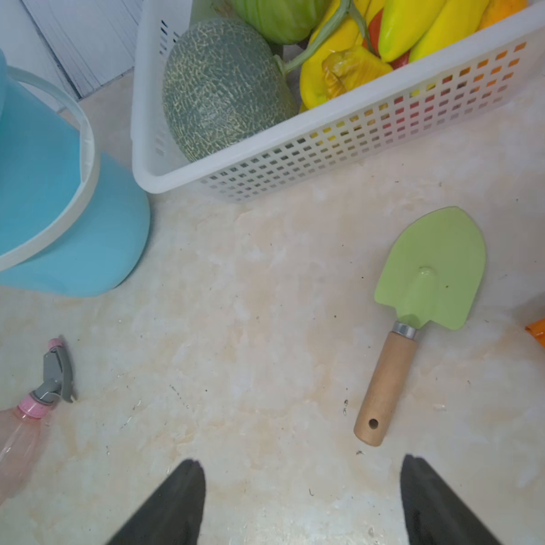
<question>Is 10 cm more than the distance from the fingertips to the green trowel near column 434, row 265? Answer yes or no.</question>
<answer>no</answer>
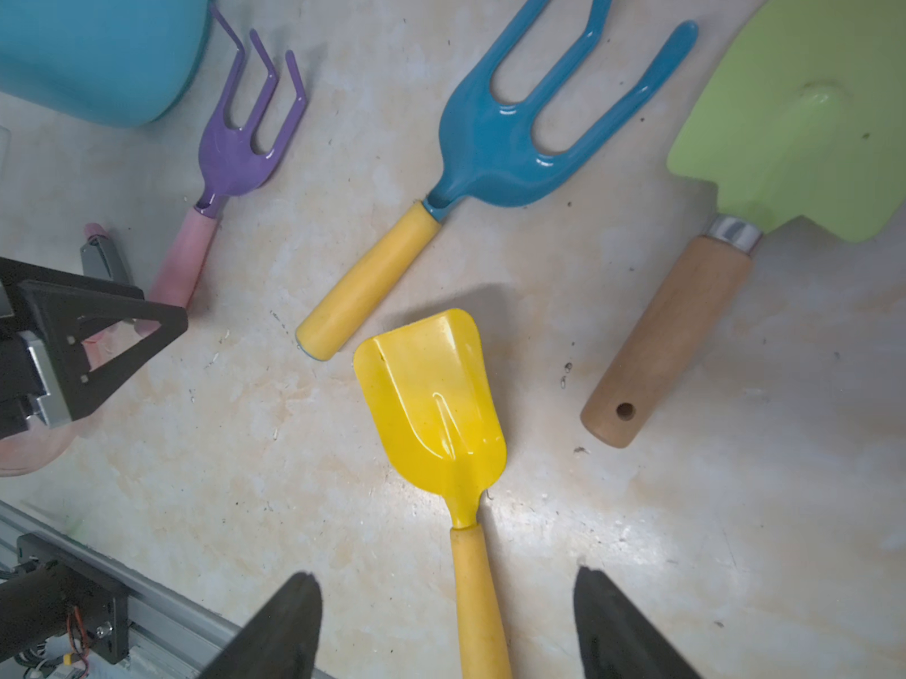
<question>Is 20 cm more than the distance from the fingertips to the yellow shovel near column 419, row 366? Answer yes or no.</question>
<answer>yes</answer>
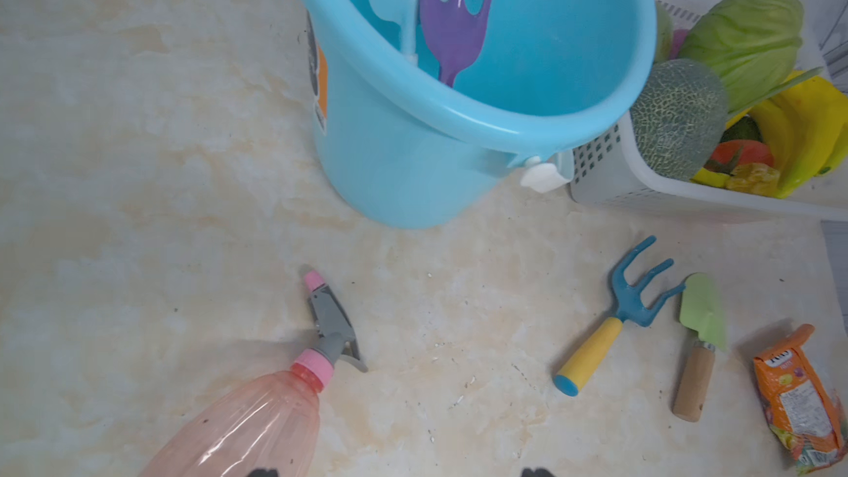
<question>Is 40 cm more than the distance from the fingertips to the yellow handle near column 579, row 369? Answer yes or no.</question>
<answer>yes</answer>
